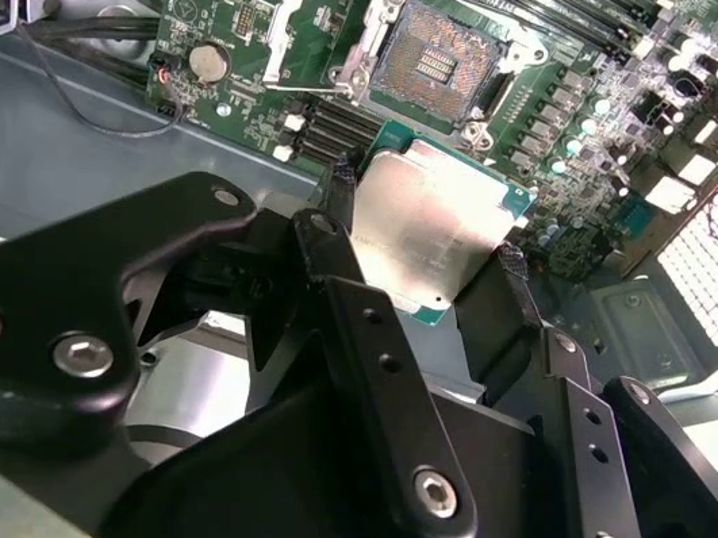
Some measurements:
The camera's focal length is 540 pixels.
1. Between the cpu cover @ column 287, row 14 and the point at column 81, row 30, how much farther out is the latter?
Looks like 72 millimeters.
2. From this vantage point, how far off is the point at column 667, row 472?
Estimated at 96 millimeters.
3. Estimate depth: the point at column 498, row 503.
Maybe 74 millimeters.
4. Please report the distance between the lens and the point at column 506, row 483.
Looks like 78 millimeters.
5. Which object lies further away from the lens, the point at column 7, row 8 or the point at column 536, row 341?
Looks like the point at column 7, row 8.
